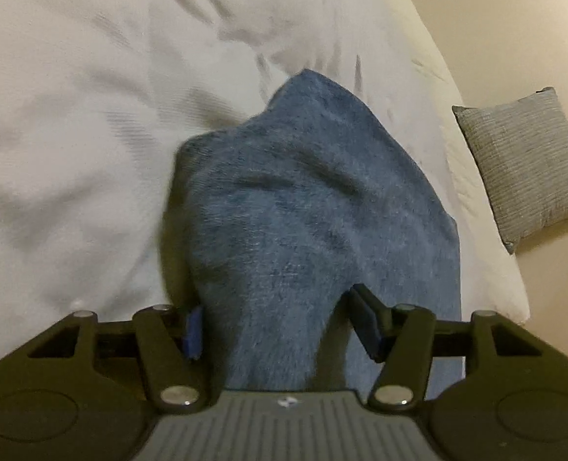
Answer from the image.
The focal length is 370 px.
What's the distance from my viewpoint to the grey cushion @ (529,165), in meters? Around 0.876 m.
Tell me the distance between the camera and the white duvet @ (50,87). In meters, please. Maybe 0.107 m.
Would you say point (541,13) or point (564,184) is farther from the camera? I think point (541,13).
